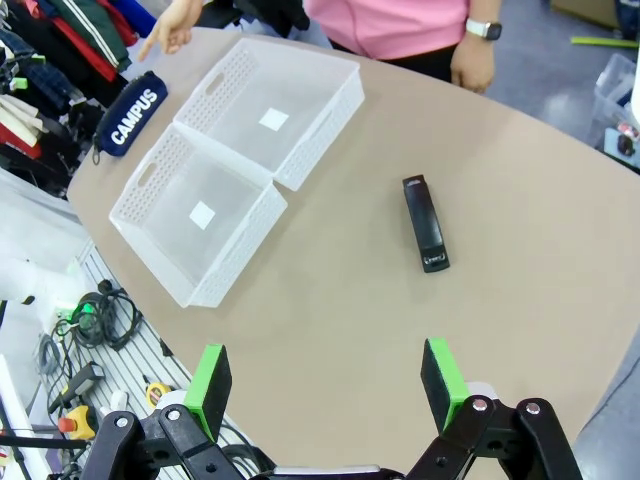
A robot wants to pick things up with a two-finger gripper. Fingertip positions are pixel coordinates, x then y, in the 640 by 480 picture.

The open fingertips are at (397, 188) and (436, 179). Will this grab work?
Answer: No

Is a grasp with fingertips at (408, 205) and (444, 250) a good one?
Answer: No

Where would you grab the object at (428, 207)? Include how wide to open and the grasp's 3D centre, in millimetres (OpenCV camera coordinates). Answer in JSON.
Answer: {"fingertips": [[406, 230], [445, 219]], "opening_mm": 52, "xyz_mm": [132, -27, 441]}

